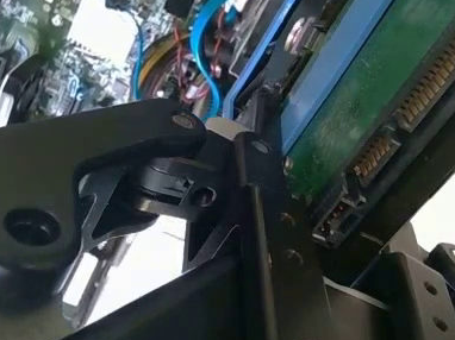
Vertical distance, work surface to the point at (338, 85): 24.2 centimeters
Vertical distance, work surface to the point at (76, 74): 0.0 centimeters
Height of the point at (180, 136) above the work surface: 26.7 centimeters
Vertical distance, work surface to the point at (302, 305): 30.9 centimeters
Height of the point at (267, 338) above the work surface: 31.6 centimeters
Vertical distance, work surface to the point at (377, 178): 27.4 centimeters
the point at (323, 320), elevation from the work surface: 31.1 centimeters
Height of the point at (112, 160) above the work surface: 28.3 centimeters
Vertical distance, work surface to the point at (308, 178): 26.0 centimeters
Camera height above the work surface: 35.7 centimeters
